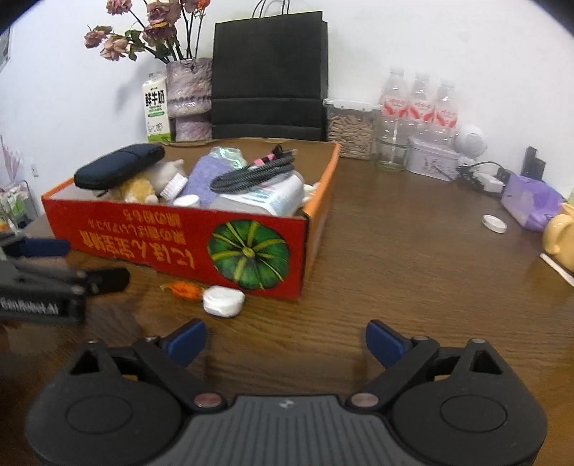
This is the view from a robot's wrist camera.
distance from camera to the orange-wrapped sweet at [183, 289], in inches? 7.7 in
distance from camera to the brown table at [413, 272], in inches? 9.2 in
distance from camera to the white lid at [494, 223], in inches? 12.2 in
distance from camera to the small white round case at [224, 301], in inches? 7.2 in
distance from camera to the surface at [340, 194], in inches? 14.8 in
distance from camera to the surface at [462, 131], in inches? 18.5 in
